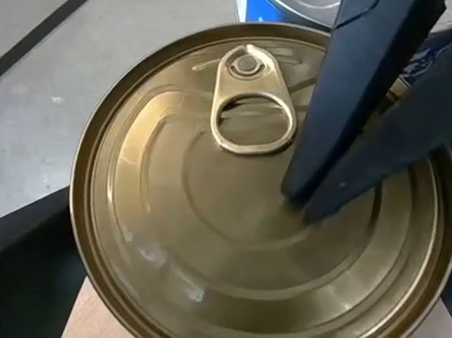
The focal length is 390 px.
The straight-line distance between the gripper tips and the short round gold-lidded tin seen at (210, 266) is 1.2 in.
